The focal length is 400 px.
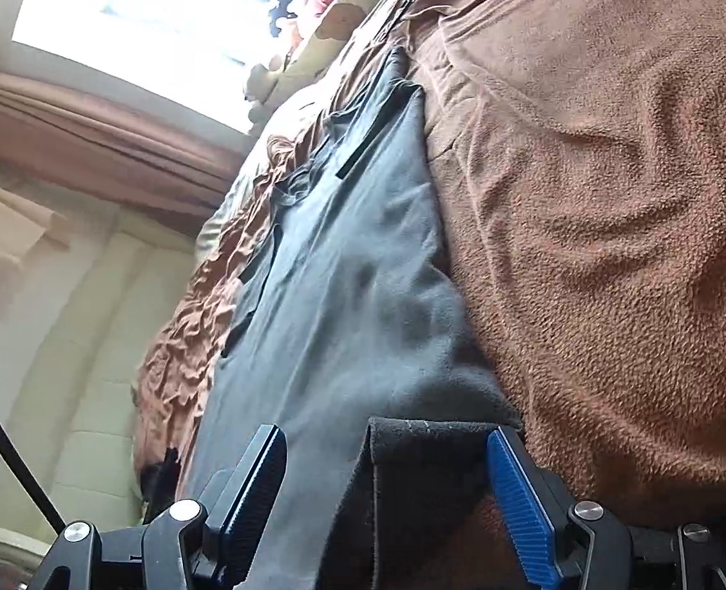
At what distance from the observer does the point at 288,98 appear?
1644 millimetres

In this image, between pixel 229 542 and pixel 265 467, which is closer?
pixel 229 542

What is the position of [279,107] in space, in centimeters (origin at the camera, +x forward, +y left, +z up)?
(167.1, 38.1, 84.4)

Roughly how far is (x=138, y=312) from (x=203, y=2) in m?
1.92

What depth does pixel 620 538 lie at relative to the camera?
5.9cm

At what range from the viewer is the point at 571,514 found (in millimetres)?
69

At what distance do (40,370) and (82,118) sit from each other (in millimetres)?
1146

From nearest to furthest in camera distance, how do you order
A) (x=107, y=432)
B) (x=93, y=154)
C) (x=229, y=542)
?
(x=229, y=542) → (x=107, y=432) → (x=93, y=154)

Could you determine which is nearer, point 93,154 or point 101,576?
point 101,576

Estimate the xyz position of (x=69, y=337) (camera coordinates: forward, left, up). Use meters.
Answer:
(1.326, 1.182, -0.138)

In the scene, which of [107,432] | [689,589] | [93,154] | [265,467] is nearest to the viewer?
[689,589]

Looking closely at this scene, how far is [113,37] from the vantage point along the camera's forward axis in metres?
1.69

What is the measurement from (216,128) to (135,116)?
0.43 m

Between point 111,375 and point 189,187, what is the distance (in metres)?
0.97

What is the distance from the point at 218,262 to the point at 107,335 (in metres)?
0.63

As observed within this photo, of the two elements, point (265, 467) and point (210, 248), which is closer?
point (265, 467)

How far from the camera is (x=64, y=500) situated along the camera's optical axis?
0.89 metres

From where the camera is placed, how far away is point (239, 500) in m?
0.08

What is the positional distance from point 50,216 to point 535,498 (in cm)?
205.6

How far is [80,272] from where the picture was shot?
63.35 inches

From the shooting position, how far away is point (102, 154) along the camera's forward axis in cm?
161.5

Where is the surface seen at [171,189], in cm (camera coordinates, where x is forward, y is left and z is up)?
(180.7, 93.9, 53.2)

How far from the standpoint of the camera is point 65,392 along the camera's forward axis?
3.783 ft
